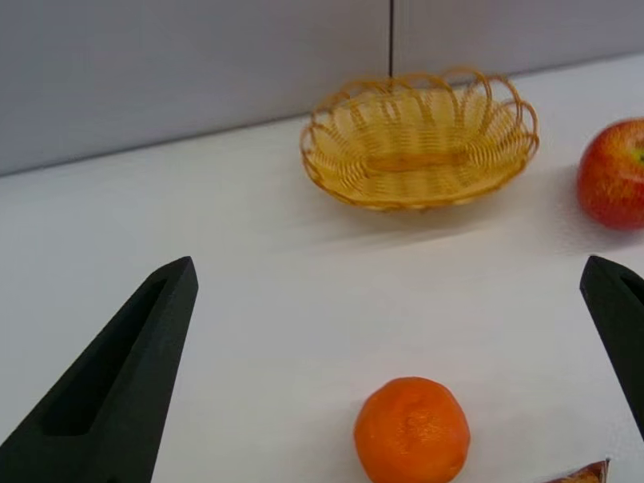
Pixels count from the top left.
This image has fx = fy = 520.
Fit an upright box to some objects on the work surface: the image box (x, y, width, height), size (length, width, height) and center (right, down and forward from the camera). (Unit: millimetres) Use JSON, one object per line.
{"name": "yellow wicker basket", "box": [300, 70, 239, 140], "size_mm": [201, 119, 48], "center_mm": [89, -75, 434]}

